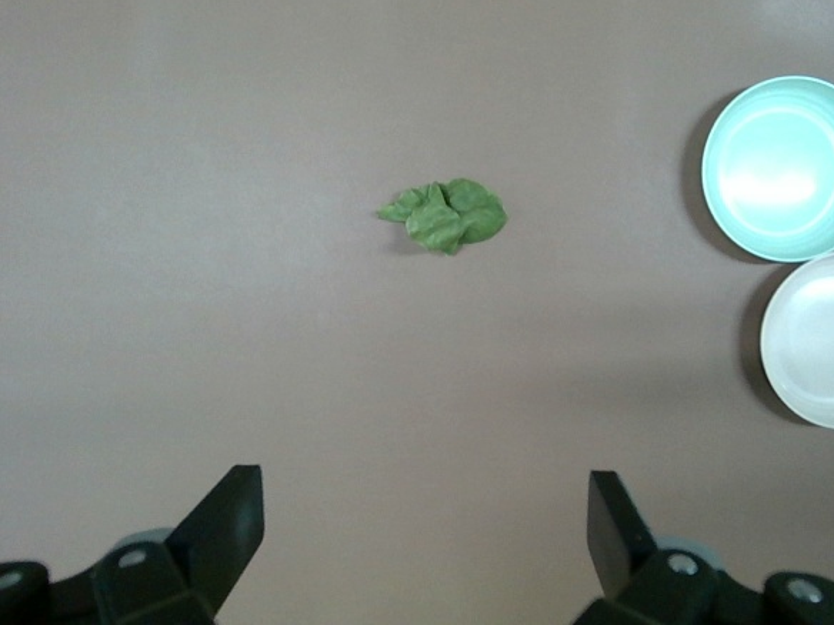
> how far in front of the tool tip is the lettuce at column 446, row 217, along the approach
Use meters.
0.417 m
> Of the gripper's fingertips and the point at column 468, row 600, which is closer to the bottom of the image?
the point at column 468, row 600
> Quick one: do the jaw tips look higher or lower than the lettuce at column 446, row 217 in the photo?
lower
